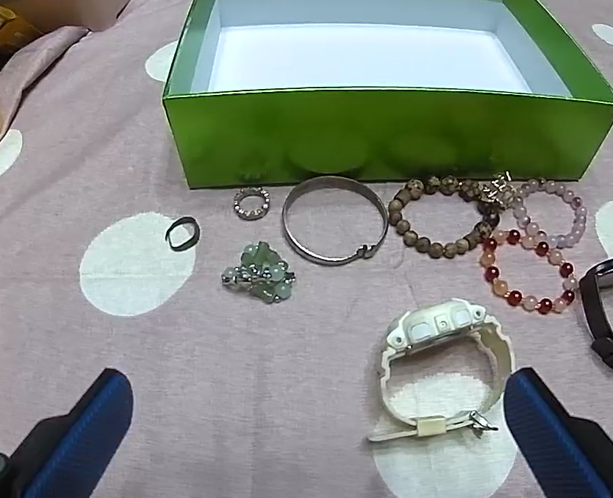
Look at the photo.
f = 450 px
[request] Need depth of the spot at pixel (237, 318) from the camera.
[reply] ~22.9cm
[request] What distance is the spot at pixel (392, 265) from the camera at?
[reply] ~24.6cm
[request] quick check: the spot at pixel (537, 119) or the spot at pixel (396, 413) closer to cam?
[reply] the spot at pixel (396, 413)
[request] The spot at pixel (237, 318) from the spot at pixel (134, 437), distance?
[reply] ~8.1cm
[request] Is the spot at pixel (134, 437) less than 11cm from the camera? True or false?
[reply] false
